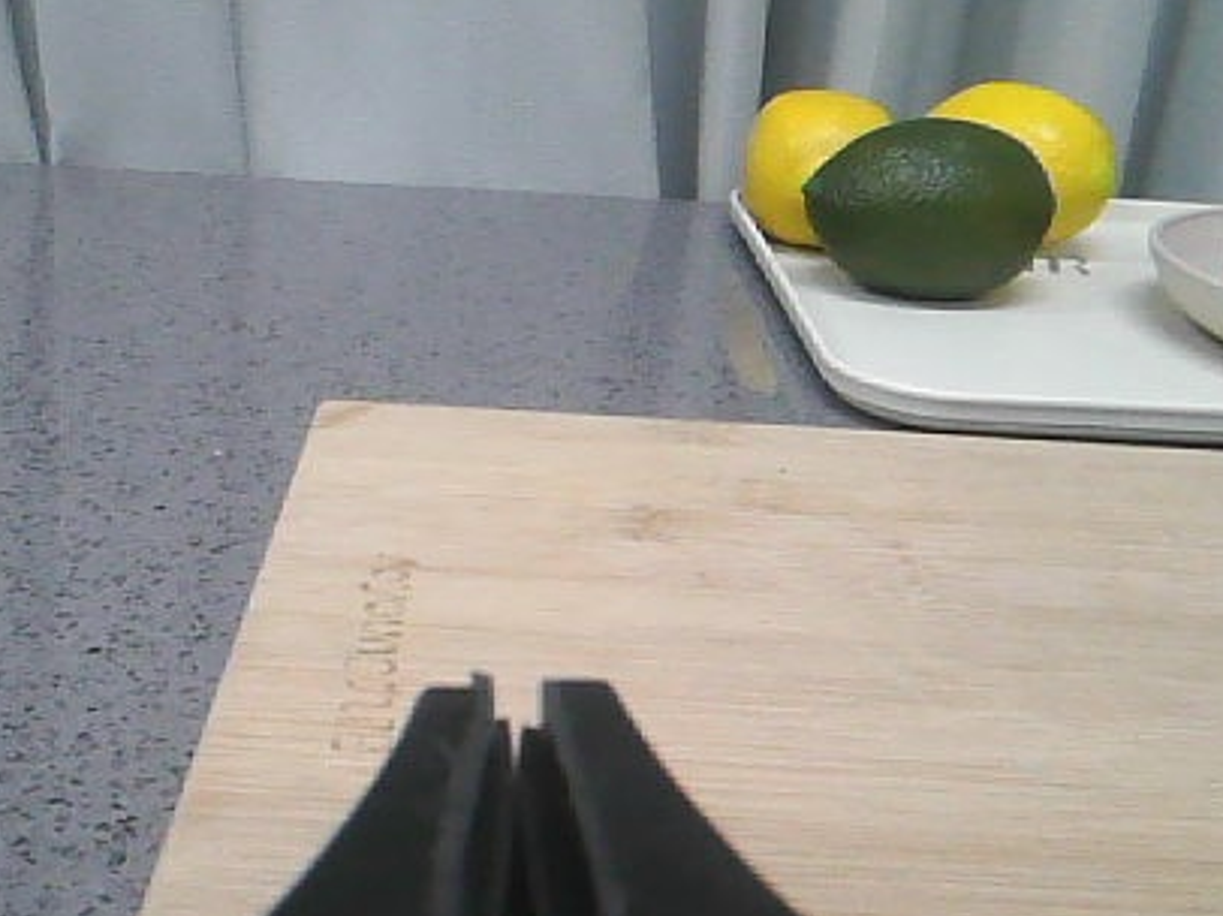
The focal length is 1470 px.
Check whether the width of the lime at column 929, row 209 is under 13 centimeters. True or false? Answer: True
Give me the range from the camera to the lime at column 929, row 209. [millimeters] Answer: 517 millimeters
